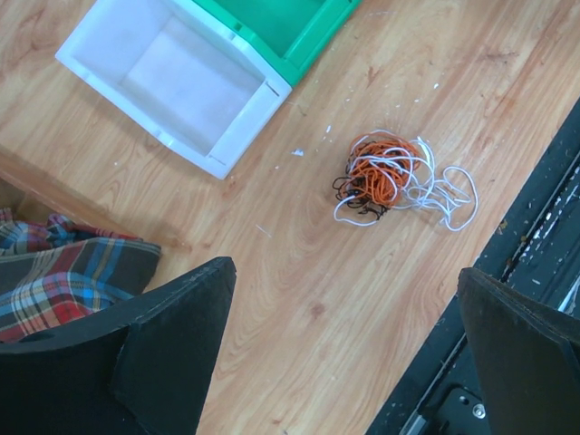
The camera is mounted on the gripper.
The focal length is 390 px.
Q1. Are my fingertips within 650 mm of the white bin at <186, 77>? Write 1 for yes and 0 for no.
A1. 1

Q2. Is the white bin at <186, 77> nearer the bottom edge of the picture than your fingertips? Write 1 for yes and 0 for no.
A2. 0

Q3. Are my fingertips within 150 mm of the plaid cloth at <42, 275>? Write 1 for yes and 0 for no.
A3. 0

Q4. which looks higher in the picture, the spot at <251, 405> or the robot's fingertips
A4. the robot's fingertips

